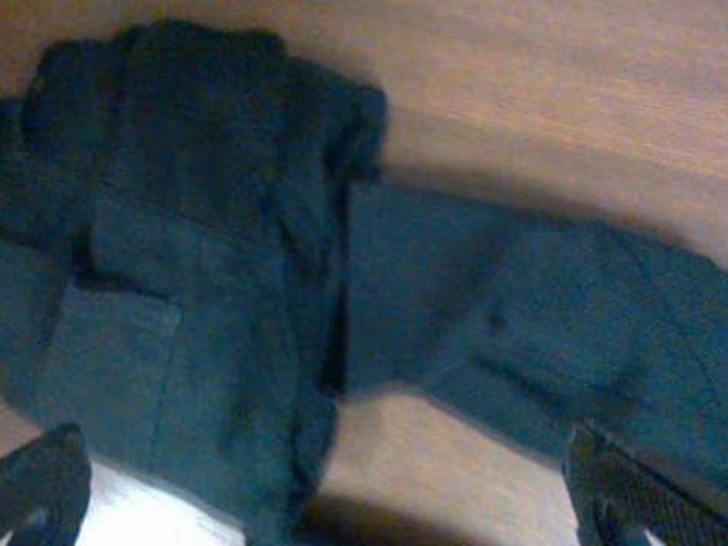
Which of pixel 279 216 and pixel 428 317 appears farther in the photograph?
pixel 428 317

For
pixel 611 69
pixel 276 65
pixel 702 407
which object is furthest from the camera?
pixel 611 69

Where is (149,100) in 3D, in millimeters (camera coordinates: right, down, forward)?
(-93, -74, 206)

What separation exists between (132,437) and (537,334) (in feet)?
0.628

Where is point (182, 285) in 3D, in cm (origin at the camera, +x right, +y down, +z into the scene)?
(-7.4, 0.5, 19.6)

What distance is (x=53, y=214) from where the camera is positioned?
8.68 inches

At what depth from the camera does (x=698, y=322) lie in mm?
234

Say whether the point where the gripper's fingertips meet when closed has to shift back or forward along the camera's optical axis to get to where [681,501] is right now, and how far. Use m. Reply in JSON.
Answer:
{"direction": "back", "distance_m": 0.027}

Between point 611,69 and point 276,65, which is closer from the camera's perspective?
point 276,65

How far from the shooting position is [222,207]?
0.202 metres

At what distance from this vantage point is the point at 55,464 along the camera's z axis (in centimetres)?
8.0

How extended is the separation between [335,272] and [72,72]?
0.161 metres

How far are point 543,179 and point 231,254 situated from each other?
0.162 meters

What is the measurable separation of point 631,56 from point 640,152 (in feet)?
0.159

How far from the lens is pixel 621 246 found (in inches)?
9.51

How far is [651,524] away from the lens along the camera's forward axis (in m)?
0.074

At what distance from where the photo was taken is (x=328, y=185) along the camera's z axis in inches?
9.60

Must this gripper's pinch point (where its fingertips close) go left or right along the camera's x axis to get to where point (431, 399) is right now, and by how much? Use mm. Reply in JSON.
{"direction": "right", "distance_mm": 42}

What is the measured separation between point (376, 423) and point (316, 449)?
4.0cm

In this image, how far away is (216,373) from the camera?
0.200 metres

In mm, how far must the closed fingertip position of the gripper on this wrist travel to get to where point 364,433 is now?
181

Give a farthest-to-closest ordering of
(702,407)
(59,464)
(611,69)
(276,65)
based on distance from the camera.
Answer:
(611,69) → (702,407) → (276,65) → (59,464)

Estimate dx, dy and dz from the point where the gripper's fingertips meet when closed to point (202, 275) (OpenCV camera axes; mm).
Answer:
(-58, -33, 102)

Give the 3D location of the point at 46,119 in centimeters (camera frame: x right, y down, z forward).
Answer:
(-15.7, -7.6, 23.1)

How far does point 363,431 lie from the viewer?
0.879 feet

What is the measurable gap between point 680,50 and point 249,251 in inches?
9.01

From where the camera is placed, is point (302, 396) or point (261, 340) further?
point (302, 396)
